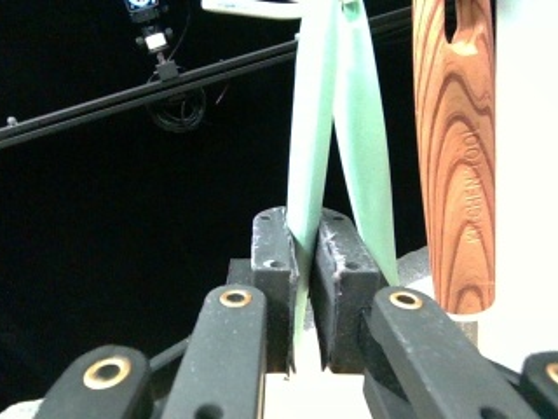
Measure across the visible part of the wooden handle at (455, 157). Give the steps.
Actual size ≈ 8.4 cm
Edge pixels: (453, 36), (459, 314)
Apparent size = sqrt((459 - 453)^2 + (314 - 36)^2) = 278 px
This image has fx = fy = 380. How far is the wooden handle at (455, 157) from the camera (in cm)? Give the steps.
Distance = focal length * actual size / apparent size = 380 * 8.4 / 278 = 11.5 cm
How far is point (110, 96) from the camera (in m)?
0.846
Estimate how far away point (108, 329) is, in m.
1.122
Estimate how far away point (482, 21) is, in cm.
9.9
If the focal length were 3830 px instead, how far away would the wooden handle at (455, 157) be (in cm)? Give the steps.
Distance = focal length * actual size / apparent size = 3830 * 8.4 / 278 = 115.7 cm
